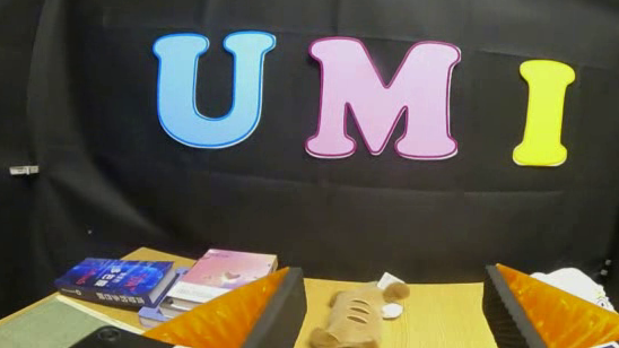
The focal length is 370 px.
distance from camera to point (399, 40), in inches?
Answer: 29.8 inches
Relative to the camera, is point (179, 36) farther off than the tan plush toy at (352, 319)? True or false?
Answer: true
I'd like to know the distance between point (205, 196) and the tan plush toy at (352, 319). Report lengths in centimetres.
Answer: 51.4 centimetres
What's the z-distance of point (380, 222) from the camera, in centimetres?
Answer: 84.1 centimetres
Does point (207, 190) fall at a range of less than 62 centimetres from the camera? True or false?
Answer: false
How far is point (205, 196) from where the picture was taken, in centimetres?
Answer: 91.2 centimetres
